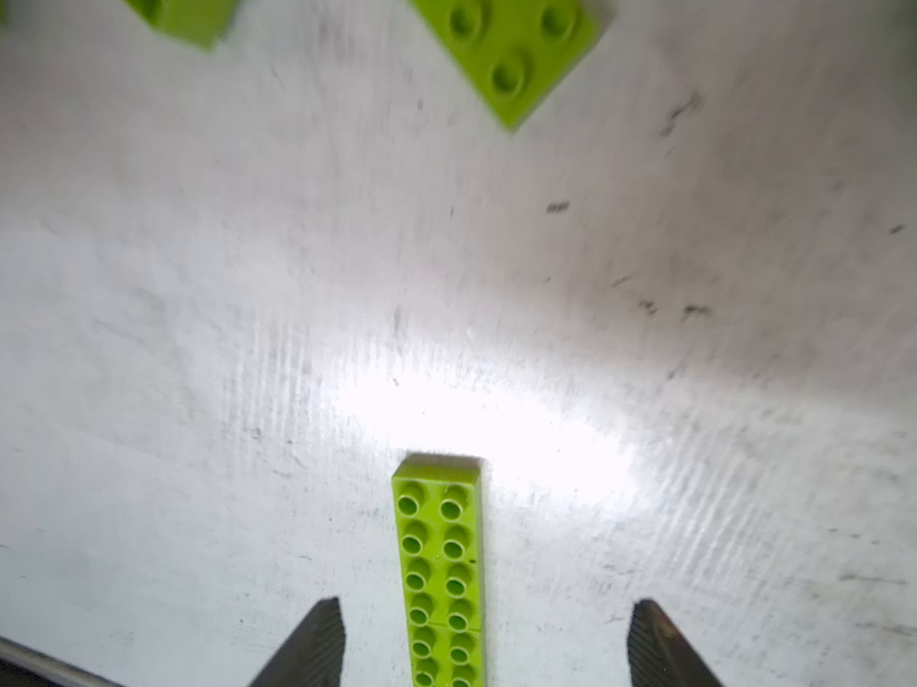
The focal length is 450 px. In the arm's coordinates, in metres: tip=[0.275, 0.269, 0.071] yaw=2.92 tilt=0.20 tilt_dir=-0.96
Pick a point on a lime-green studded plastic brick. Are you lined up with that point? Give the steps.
Lime-green studded plastic brick: at (438, 491)
Spot straight below the gripper: (518, 463)
Offset right in the picture ≈ -0.027 m
Offset up in the picture ≈ -0.008 m
Picture right, in the arm's axes = (cos(yaw), sin(yaw)) = (cos(2.92), sin(2.92)) = (-0.976, 0.220)
Picture up, in the arm's axes = (-sin(yaw), cos(yaw)) = (-0.220, -0.976)
Move = offset right × picture right + offset up × picture up = -0.027 × (-0.976, 0.220) + (-0.008) × (-0.220, -0.976) = (0.028, 0.002) m
New position = tip + move = (0.275, 0.269) + (0.028, 0.002) = (0.303, 0.271) m
Length of the move = √(0.028² + 0.002²) = 0.028 m
Lined up (within 0.02 m)? 0.028 ≥ 0.02, so no
